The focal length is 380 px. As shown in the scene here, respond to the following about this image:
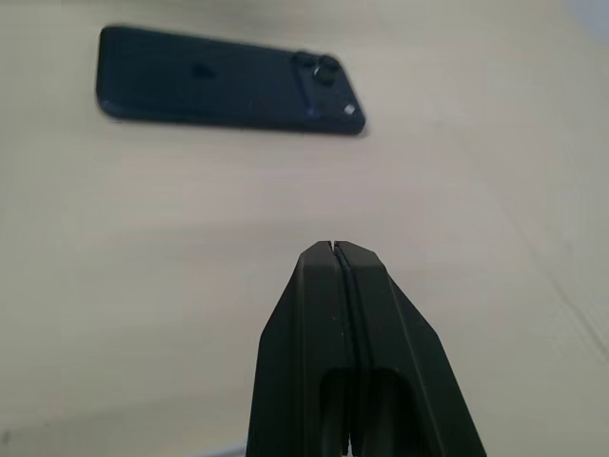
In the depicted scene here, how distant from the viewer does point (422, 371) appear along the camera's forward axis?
0.06 m

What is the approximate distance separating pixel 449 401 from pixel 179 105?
19.3cm

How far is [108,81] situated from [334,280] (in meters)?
0.18

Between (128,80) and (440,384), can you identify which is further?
(128,80)

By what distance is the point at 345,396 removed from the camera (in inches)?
2.37

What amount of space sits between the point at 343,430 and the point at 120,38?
23.7 cm

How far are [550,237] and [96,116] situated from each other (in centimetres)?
28.0

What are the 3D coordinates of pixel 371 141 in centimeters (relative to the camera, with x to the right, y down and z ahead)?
(4.7, -5.7, 24.6)

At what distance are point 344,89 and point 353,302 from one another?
0.21 meters

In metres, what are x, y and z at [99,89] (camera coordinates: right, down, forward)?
(-0.103, -0.072, 0.192)

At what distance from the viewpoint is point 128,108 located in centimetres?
19.1

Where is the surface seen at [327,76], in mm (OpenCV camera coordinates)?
(19, -102, 251)

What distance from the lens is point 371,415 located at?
0.06 metres

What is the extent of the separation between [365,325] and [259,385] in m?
0.02

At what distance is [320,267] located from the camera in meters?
0.08

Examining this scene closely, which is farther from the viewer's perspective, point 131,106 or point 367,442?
point 131,106

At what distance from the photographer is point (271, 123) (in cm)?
21.9

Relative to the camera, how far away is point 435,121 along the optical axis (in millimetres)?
281

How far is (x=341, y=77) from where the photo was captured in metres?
0.26

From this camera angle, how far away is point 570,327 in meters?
0.20
